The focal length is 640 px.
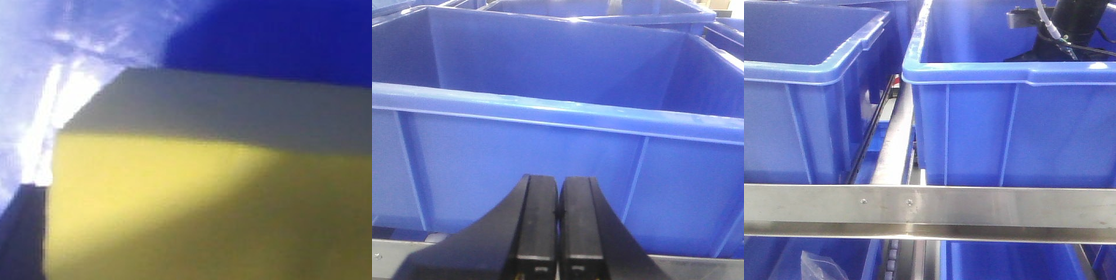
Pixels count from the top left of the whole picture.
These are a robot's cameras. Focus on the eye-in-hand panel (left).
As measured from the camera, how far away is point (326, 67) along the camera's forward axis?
0.144m

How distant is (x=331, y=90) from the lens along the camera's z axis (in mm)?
129

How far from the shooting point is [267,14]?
0.462 ft

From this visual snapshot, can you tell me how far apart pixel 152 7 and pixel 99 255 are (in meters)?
0.077

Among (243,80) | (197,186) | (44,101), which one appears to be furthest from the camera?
(44,101)

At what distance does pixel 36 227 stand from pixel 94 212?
0.019 meters

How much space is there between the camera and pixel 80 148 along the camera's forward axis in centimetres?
7.9

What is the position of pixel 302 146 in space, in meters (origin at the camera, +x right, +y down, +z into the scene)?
(0.014, 0.001, 0.080)

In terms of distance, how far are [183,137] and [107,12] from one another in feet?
0.248

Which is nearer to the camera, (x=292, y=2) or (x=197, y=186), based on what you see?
(x=197, y=186)

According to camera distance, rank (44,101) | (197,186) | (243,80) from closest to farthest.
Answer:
(197,186), (243,80), (44,101)

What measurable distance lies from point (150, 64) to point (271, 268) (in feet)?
0.255

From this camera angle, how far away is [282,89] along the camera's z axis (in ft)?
0.406

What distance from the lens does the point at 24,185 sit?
0.108m

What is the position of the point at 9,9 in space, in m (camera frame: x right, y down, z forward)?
(-0.041, -0.030, 0.151)

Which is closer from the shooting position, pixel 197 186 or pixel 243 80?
pixel 197 186

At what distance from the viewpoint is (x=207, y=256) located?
0.265 feet

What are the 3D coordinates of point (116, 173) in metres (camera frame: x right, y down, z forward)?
(-0.008, 0.004, 0.080)

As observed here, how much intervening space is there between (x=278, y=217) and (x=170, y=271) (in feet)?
0.048

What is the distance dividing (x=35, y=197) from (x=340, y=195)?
49mm

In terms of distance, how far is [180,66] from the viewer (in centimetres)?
14.9

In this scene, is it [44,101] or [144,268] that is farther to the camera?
[44,101]

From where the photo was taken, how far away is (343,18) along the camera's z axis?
5.51 inches
